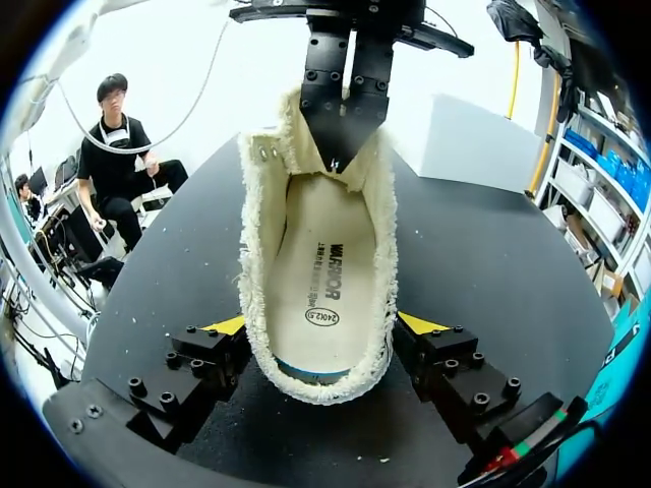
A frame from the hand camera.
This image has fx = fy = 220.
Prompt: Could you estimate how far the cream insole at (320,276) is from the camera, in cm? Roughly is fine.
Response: 12 cm.

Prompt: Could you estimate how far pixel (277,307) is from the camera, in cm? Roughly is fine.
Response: 10 cm.

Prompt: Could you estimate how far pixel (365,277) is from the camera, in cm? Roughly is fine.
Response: 11 cm.

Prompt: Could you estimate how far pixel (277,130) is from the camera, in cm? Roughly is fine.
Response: 11 cm.

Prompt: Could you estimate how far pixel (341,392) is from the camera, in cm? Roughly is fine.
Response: 7 cm.

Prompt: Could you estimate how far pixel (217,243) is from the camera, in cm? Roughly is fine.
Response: 19 cm.

